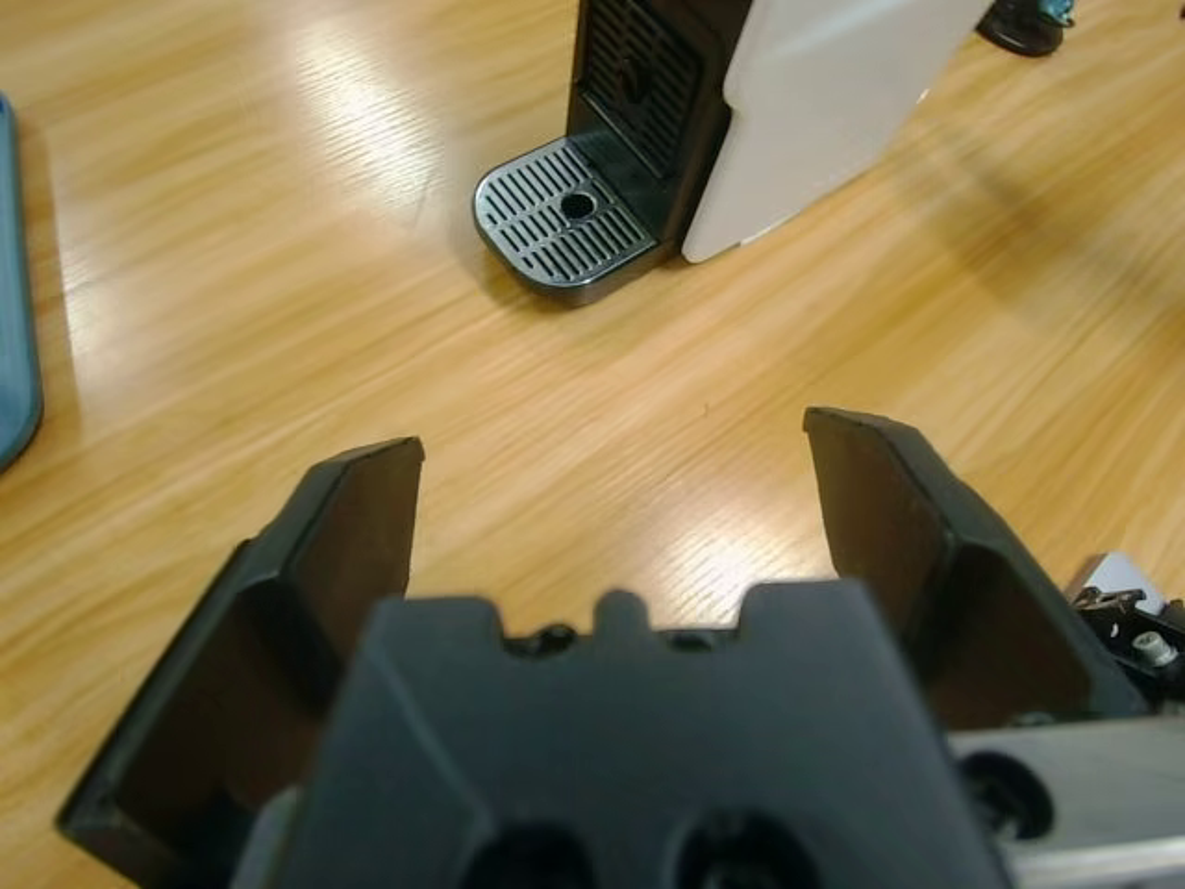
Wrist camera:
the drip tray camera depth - 28.7 cm
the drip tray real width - 8.3 cm
